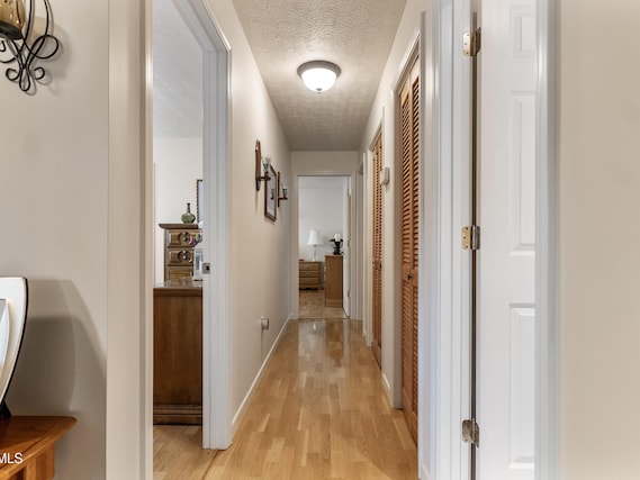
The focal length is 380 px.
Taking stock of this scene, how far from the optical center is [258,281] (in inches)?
118

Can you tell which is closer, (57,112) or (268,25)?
(57,112)

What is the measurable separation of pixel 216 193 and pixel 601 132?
1.78 m

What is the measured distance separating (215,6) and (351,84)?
162 centimetres

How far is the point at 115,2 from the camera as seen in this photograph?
3.23 ft

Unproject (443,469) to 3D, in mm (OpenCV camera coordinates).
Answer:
(490, 907, 1515)

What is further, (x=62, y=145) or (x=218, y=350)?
(x=218, y=350)

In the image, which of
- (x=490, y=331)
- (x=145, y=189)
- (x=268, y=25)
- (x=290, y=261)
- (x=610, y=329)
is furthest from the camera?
(x=290, y=261)

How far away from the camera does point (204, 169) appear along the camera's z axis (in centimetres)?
212

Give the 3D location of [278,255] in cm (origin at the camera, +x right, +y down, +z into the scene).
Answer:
(-46, 17, 426)

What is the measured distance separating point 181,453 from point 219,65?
2063 mm

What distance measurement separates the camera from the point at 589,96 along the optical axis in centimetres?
68

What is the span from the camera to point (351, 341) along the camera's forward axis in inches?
171

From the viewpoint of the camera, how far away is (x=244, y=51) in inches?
99.3

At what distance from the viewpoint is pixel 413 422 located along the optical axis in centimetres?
215

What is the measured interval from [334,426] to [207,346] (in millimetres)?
904

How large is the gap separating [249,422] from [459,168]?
1893 millimetres

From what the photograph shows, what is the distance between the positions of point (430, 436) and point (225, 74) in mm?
2056

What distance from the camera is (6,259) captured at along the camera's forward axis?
0.96 meters

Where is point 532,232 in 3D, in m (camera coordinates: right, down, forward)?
(0.80, -0.03, 1.44)

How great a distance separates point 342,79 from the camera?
3.19 meters

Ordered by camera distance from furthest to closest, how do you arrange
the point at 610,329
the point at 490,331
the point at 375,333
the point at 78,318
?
the point at 375,333, the point at 490,331, the point at 78,318, the point at 610,329

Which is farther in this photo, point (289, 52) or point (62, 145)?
point (289, 52)
